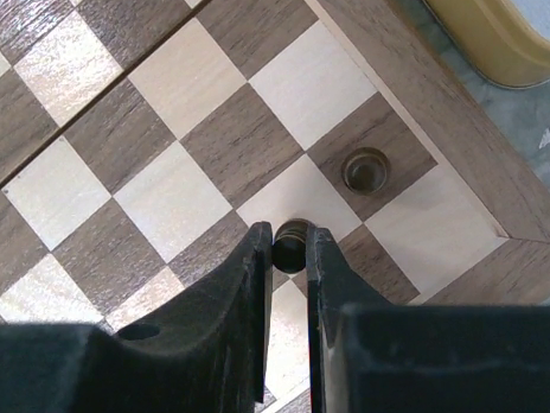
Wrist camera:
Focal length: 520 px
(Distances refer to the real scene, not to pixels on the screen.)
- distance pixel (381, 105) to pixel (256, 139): 42 millimeters
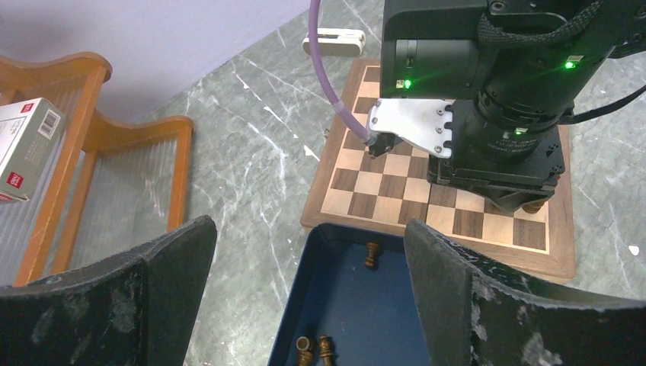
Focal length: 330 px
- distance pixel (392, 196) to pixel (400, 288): 104 millimeters
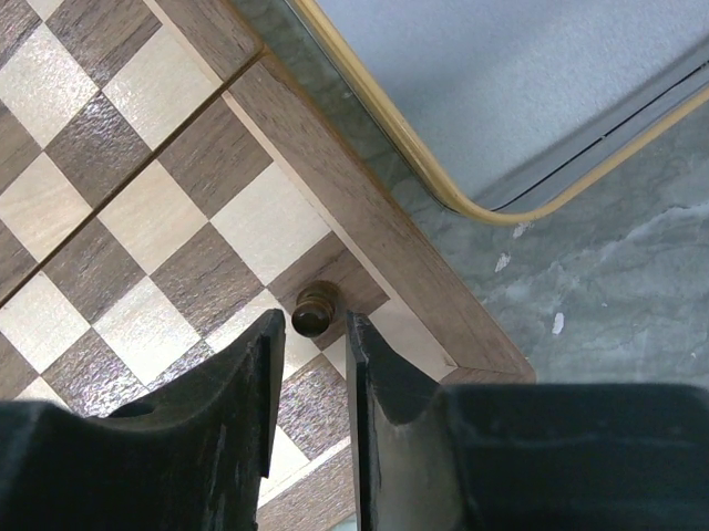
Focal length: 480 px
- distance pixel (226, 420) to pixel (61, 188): 133 millimeters
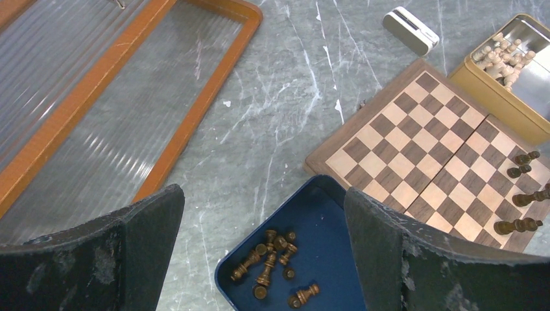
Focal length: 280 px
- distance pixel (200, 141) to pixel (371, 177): 250 millimeters
